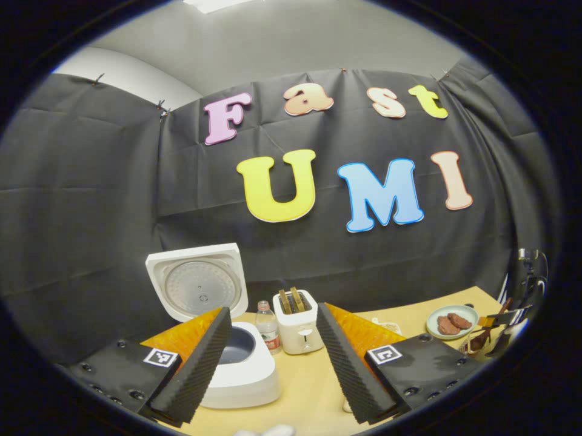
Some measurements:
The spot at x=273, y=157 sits 84 cm from the camera.
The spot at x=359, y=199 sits 78 cm from the camera.
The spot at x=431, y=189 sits 72 cm from the camera.
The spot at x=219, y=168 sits 87 cm from the camera.
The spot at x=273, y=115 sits 84 cm from the camera.
